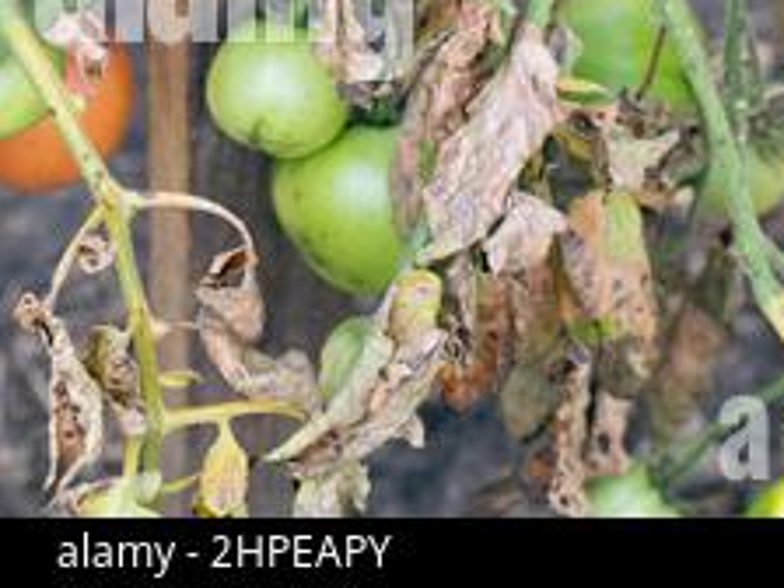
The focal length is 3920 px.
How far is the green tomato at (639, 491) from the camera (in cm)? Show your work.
Opposite edges: (588, 511), (680, 511)
Actual span ≈ 2.5 cm
Span in the image = 680 − 588 = 92 px
Distance from the camera = focal length × actual span ÷ span in the image = 3920 × 2.5 ÷ 92 = 106.5 cm
